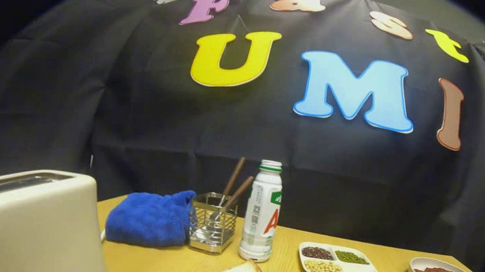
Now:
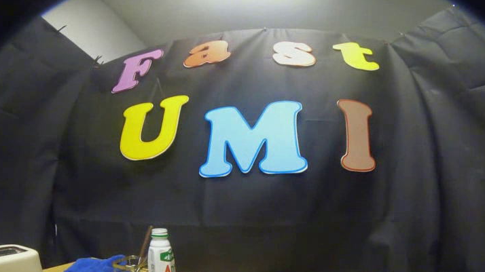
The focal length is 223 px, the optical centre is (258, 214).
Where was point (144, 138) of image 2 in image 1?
[223, 65]
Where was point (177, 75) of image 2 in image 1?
[264, 15]
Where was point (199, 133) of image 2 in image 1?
[293, 71]
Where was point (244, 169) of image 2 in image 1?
[348, 115]
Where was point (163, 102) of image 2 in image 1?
[249, 35]
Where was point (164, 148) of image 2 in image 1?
[251, 77]
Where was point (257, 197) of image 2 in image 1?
[358, 147]
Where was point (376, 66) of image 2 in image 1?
[466, 59]
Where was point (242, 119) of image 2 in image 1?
[345, 66]
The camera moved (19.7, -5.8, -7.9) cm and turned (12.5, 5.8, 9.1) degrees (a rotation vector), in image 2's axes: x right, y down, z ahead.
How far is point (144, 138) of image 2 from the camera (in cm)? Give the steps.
Same point in image 1: (223, 65)
Lens distortion: too large to triangulate
Estimated depth ≈ 74.2 cm
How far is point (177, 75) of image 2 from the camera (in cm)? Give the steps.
Same point in image 1: (264, 15)
Lens distortion: too large to triangulate
Estimated depth ≈ 75.3 cm
